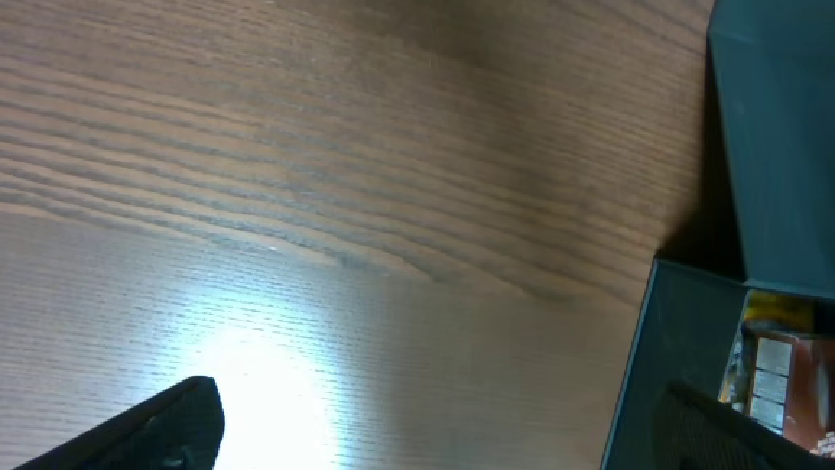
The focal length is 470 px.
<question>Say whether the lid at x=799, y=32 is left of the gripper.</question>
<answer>no</answer>
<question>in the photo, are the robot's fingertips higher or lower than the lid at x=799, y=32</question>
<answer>The robot's fingertips are lower in the photo.</answer>
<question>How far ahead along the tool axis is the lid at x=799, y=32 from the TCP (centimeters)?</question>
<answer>I'd say 30.5 cm.</answer>
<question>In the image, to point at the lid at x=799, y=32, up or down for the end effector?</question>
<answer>Up, in the image.</answer>
